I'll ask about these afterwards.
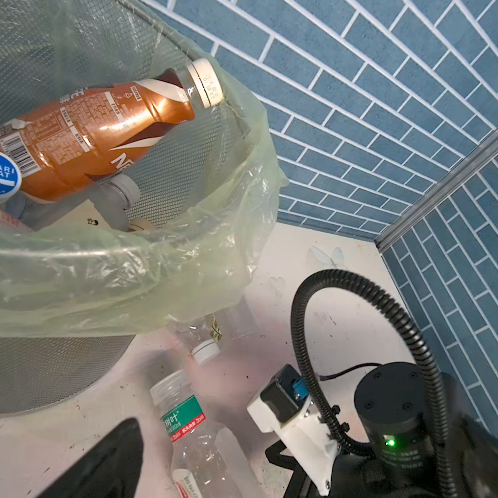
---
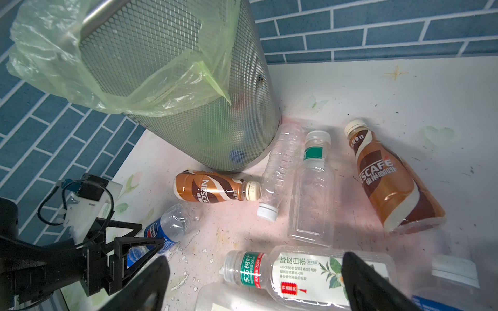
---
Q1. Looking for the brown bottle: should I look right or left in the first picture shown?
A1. Left.

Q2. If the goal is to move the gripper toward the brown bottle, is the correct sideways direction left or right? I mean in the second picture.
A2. Right.

